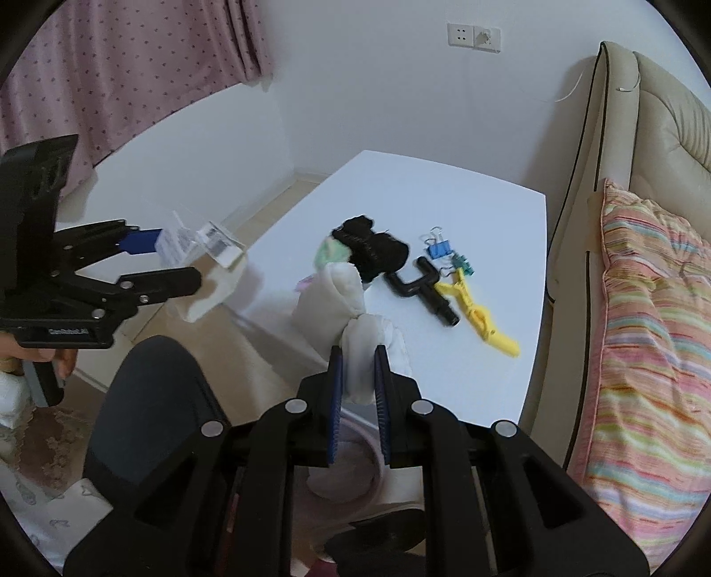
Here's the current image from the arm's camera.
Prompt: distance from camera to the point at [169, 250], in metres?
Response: 0.152 metres.

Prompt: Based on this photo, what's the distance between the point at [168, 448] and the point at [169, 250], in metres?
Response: Close to 0.249 metres.

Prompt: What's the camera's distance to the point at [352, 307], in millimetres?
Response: Close to 132 millimetres.

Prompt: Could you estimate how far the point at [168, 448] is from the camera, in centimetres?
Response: About 22.6 centimetres.

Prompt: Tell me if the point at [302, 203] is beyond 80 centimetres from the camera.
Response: Nope.

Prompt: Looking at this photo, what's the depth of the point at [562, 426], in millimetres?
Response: Looks like 319 millimetres.

